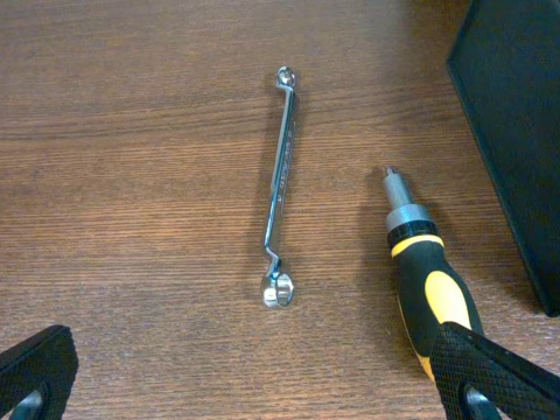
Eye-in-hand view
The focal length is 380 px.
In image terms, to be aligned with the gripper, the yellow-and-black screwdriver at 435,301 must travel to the left.
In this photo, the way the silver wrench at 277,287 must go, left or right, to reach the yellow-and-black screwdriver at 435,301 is right.
